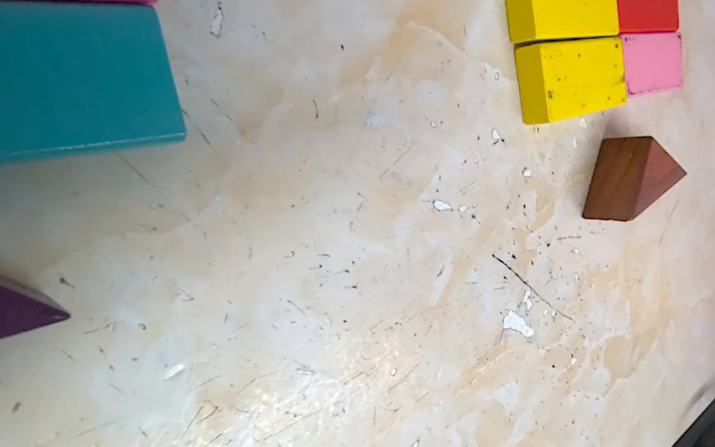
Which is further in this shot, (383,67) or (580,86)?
(580,86)

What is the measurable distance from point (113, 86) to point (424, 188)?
9.9 centimetres

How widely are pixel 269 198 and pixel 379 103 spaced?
0.158ft

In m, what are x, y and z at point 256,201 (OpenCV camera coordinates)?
(-0.026, -0.006, 0.180)

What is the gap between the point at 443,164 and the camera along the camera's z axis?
0.21m

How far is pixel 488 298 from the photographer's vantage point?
229mm

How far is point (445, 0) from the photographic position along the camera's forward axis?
0.21 metres

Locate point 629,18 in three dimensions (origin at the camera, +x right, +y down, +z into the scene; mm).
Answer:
(130, -94, 250)

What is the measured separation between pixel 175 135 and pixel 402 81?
80 mm

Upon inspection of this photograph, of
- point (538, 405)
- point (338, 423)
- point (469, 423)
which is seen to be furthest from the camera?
point (538, 405)

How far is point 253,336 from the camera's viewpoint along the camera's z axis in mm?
181

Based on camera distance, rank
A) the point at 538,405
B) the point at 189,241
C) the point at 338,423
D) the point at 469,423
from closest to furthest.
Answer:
the point at 189,241 < the point at 338,423 < the point at 469,423 < the point at 538,405

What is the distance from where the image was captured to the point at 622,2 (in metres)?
0.25

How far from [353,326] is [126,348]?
0.209 feet

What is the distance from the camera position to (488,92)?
22.4 cm

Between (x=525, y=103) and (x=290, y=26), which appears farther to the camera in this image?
(x=525, y=103)

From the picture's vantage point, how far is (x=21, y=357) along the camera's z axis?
0.16 metres

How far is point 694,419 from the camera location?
0.33m

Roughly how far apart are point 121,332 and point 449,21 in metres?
0.14

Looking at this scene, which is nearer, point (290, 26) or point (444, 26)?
point (290, 26)

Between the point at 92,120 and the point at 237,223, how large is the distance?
4.4 cm

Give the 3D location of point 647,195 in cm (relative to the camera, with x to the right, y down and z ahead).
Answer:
(13.6, -1.4, 24.0)

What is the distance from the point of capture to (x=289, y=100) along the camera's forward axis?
0.603 ft
